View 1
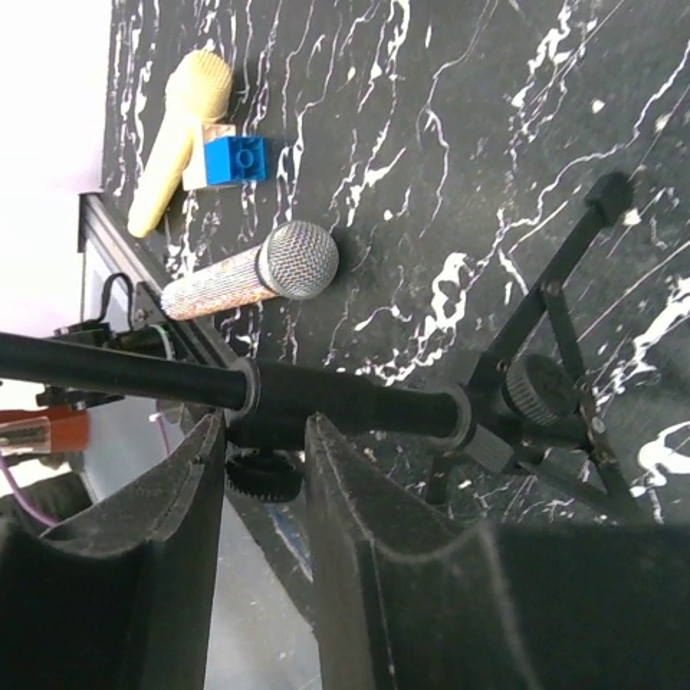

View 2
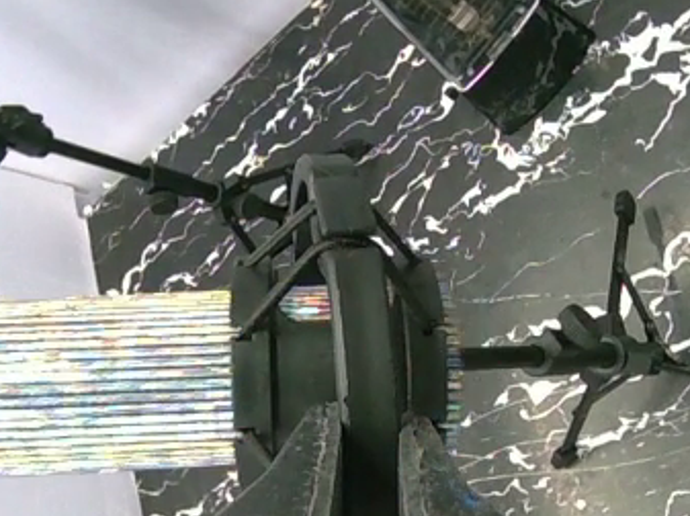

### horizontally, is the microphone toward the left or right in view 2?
right

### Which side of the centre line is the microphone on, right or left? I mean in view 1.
left

